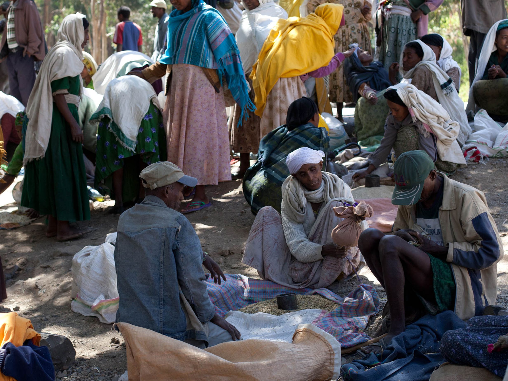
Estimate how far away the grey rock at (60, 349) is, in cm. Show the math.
Edge pixels: (42, 333), (63, 370)
True size ≈ 25.7 cm
Size in the image = √((63 - 42)² + (370 - 333)²) = 43 px
Focal length ≈ 710 px
Depth = focal length · true size / size in the image = 710 · 25.7 / 43 = 424.3 cm
